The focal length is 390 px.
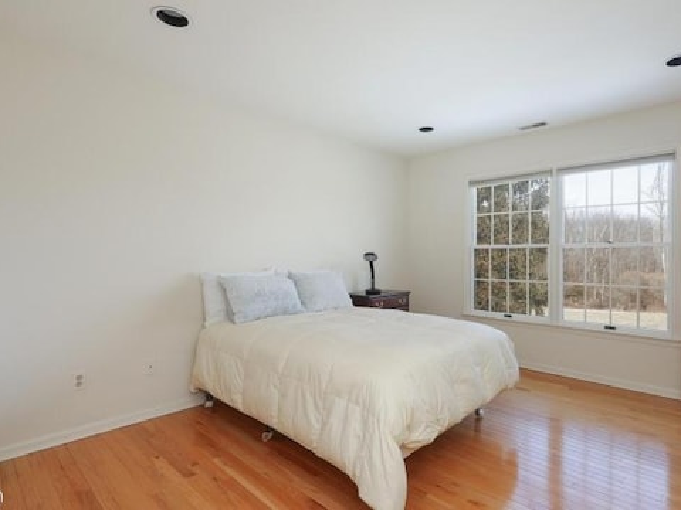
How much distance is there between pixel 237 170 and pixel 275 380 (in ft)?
6.22

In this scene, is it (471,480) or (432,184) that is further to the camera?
(432,184)

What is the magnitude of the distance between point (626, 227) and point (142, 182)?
3.96 metres

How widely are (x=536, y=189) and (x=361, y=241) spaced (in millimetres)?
1944

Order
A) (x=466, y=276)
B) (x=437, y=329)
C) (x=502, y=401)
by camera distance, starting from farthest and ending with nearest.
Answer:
1. (x=466, y=276)
2. (x=502, y=401)
3. (x=437, y=329)

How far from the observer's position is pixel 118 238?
2849 mm

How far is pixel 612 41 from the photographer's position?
84.2 inches

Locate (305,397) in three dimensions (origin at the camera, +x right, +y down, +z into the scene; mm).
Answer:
(-173, 753, 2102)

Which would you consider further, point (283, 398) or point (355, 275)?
point (355, 275)

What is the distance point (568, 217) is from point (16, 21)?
14.0ft

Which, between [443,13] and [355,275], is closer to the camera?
[443,13]

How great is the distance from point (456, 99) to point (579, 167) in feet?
4.75

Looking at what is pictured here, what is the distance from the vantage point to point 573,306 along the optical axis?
356 cm

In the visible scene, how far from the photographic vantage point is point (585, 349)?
343cm

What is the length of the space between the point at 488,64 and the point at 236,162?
2124 mm

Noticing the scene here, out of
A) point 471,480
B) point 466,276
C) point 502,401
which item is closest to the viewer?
point 471,480

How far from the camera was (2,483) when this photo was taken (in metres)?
2.20

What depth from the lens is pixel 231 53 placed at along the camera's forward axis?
8.33 feet

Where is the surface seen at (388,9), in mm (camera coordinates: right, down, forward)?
(252, -1262, 1996)

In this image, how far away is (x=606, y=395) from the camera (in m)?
3.03

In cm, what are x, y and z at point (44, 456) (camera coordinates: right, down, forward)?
(-169, 117, 247)

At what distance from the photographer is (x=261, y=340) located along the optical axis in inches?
100

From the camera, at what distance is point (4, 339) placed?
2473mm
